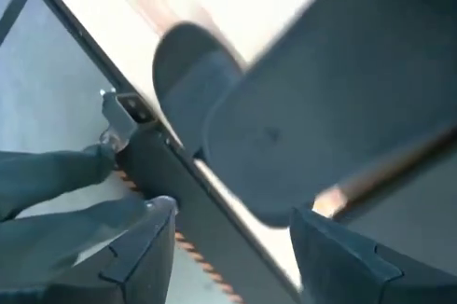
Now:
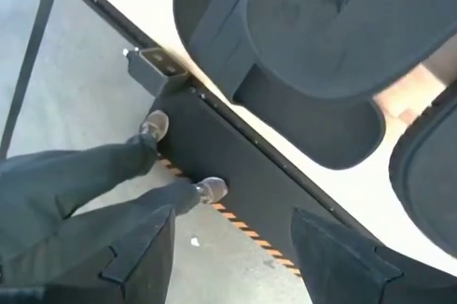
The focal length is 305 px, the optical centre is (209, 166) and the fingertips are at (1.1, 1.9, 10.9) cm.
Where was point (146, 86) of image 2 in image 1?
[117, 128]
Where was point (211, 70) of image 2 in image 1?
[177, 128]
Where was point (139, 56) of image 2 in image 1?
[115, 100]
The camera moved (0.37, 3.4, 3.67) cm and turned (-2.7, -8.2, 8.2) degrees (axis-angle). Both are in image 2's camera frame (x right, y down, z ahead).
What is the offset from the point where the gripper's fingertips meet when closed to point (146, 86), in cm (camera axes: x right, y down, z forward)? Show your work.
Same point in image 1: (117, 128)
Lens distortion: small
With the camera's turn undone = (117, 128) rotated by (2.7, 8.2, -8.2) degrees = (157, 125)
Parallax in y = 125 - 86 = 39 px
Pixels from centre = 125 - 166 = -41 px
Depth = (focal length · move down - pixels from centre · move ahead) / parallax = (305 · 3.4 - (-41) · 3.67) / 39 = (1037 - (-150.47)) / 39 = 1187.47 / 39 = 30.4 cm
Right of the camera = (x - centre x) · depth / focal length = (146 - 209) · 30.4 / 305 = -6.3 cm
Down from the camera = (y - centre y) · depth / focal length = (86 - 166) · 30.4 / 305 = -8.0 cm
Offset = (right, down, depth) - fingertips = (-6.3, -8.0, 30.4) - (1.1, 1.9, 10.9) = (-7.4, -9.9, 19.5) cm
Between the fingers? no
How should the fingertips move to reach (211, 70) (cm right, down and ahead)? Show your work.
Same point in image 1: (177, 128)
Lens distortion: small
With the camera's turn undone = (177, 128) rotated by (2.7, 8.2, -8.2) degrees = (214, 115)
Parallax in y = 115 - 70 = 45 px
Pixels from centre = 115 - 166 = -51 px
Depth = (focal length · move down - pixels from centre · move ahead) / parallax = (305 · 3.4 - (-51) · 3.67) / 45 = (1037 - (-187.17)) / 45 = 1224.17 / 45 = 27.2 cm
Right of the camera = (x - centre x) · depth / focal length = (211 - 209) · 27.2 / 305 = 0.2 cm
Down from the camera = (y - centre y) · depth / focal length = (70 - 166) · 27.2 / 305 = -8.6 cm
Offset = (right, down, depth) - fingertips = (0.2, -8.6, 27.2) - (1.1, 1.9, 10.9) = (-0.9, -10.5, 16.3) cm
Between the fingers? no
